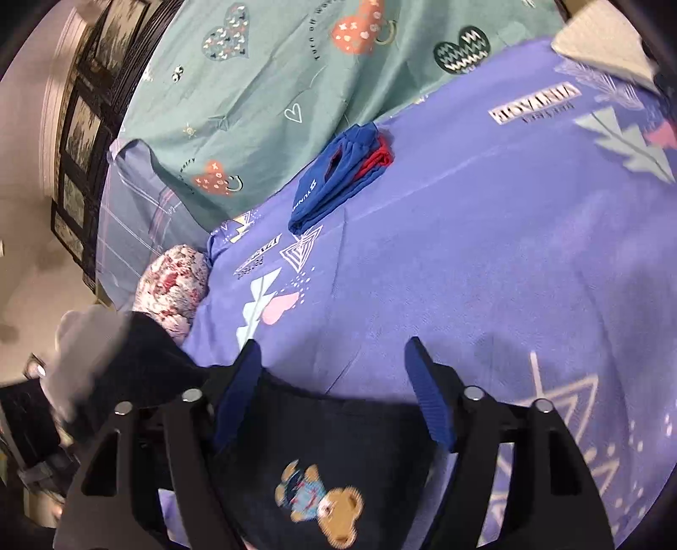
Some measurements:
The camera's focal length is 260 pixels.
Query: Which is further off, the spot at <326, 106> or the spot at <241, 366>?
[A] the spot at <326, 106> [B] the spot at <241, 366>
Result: [A] the spot at <326, 106>
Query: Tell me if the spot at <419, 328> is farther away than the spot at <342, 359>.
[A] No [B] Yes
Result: [A] No
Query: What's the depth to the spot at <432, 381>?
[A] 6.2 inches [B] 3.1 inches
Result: [B] 3.1 inches
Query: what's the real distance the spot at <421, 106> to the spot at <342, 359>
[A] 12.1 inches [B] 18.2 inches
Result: [B] 18.2 inches
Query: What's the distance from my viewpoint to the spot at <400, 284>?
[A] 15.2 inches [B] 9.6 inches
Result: [B] 9.6 inches
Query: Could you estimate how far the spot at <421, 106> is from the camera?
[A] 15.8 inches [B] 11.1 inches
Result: [A] 15.8 inches
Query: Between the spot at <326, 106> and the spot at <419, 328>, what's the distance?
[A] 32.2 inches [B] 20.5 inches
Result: [B] 20.5 inches
